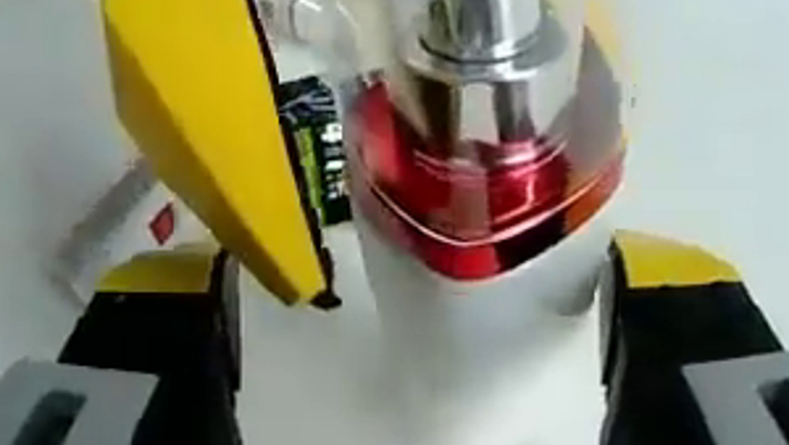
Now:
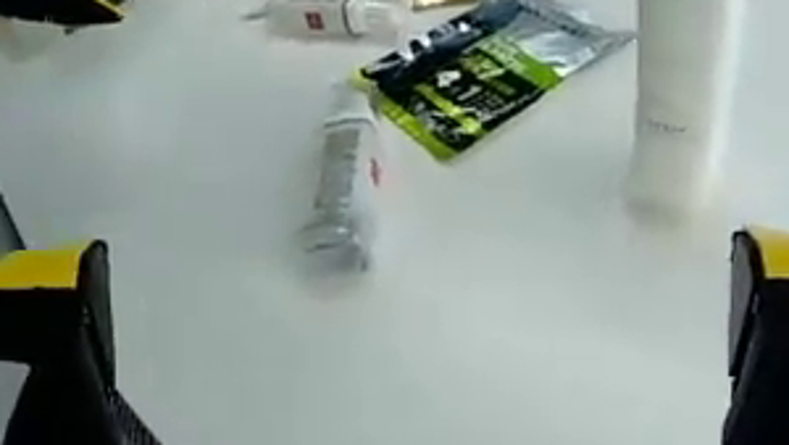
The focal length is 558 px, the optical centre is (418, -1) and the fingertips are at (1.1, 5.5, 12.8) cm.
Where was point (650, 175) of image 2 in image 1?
[434, 366]
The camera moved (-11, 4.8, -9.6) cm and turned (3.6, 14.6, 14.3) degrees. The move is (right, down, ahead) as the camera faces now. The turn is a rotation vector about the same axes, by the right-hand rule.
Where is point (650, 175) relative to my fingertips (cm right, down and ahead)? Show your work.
In image 1: (434, 366)
Lens distortion: too large to triangulate
Depth by eye ≈ 21.9 cm
Right of the camera ≈ 10.1 cm
Down from the camera ≈ 7.6 cm
Offset = (right, down, depth) - fingertips = (10.1, 7.6, 21.9) - (1.1, 5.5, 12.8) = (9.0, 2.1, 9.1) cm
Would closing now pinch that exact spot? no
